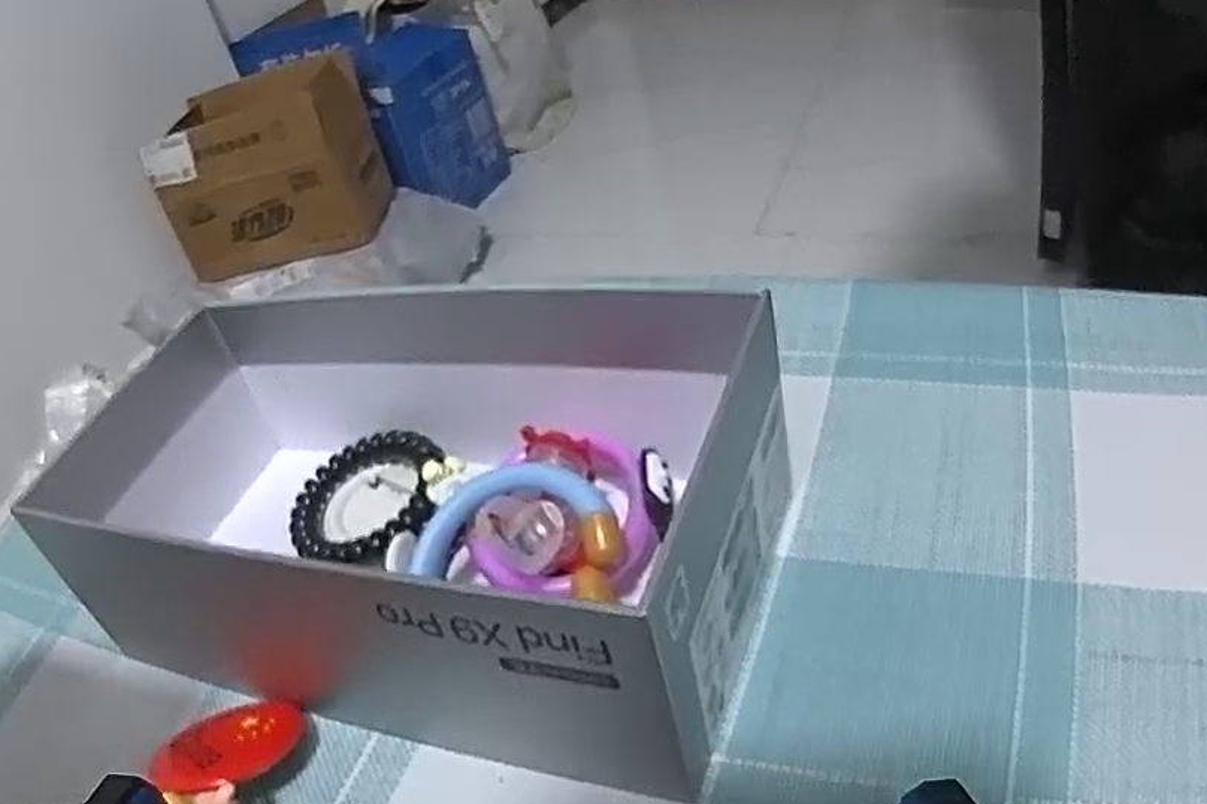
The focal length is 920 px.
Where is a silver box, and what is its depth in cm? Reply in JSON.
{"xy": [516, 698], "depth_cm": 17.7}
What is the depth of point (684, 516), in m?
0.16
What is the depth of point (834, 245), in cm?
108.9
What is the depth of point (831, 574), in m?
0.22
